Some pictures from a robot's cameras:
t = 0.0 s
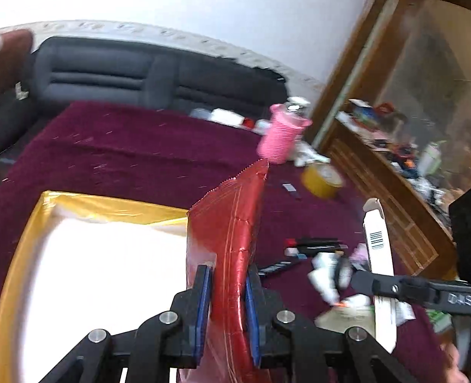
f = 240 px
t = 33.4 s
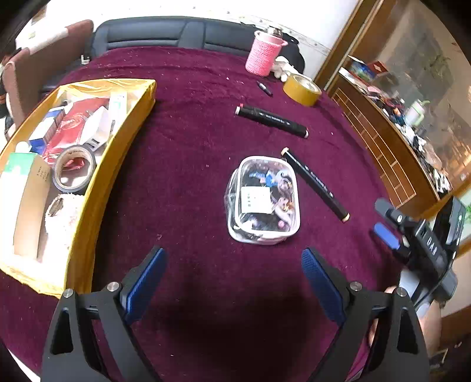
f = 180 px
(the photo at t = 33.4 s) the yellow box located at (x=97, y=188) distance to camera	5.2 inches
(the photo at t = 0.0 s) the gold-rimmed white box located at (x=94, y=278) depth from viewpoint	8.6 inches
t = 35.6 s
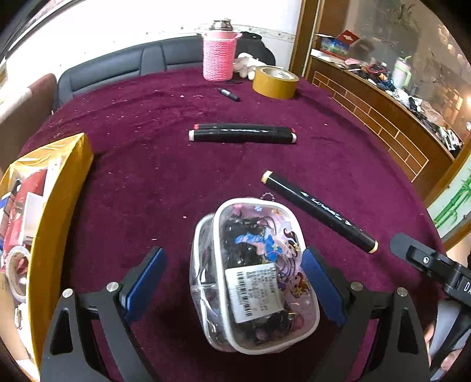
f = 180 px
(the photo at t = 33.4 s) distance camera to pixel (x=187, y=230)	6.9 inches
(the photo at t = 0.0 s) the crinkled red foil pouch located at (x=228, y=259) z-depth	4.2 inches
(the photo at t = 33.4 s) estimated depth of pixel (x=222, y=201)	8.0 inches
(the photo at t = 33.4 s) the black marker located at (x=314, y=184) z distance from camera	10.0 inches
